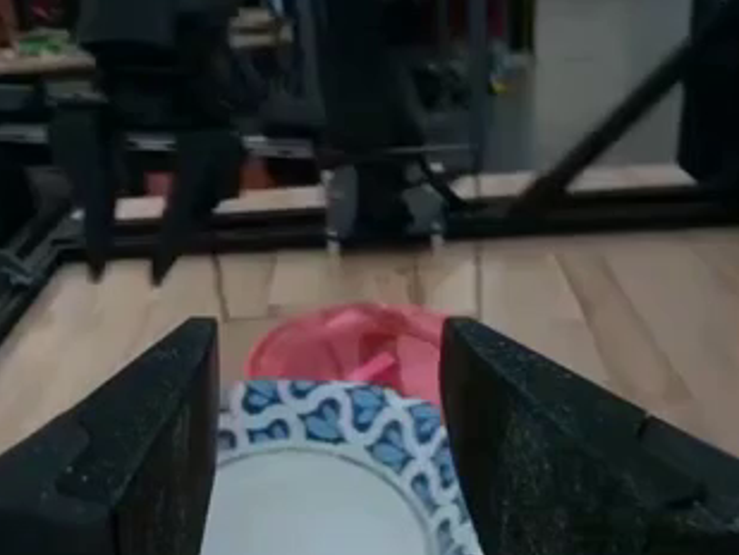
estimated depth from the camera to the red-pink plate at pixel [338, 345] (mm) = 569
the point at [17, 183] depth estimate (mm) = 3114
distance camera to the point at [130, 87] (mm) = 374
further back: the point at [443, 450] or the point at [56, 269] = point at [56, 269]
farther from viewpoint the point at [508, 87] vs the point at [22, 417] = point at [508, 87]
